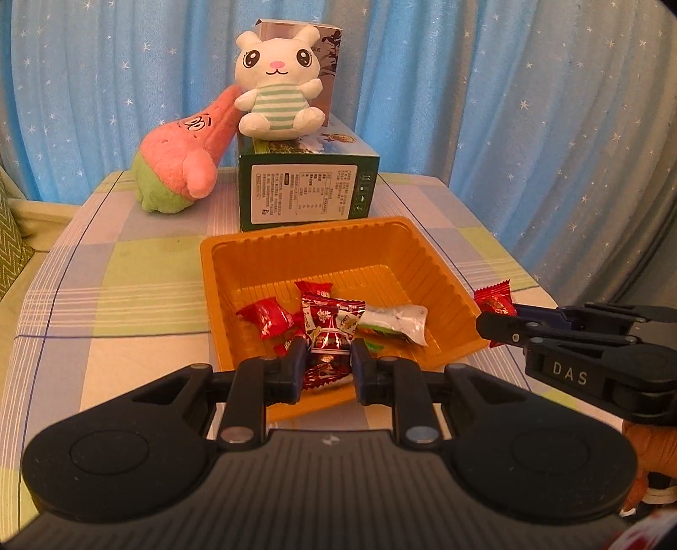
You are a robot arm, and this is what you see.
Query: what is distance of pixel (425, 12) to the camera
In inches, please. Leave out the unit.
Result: 20.8
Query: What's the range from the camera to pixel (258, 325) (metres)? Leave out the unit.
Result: 0.330
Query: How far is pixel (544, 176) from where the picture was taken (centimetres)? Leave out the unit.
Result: 76.0
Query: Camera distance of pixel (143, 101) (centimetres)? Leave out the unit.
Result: 62.2
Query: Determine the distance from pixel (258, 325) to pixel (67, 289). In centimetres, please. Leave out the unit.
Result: 28.2
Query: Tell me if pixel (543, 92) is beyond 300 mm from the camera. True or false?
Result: true
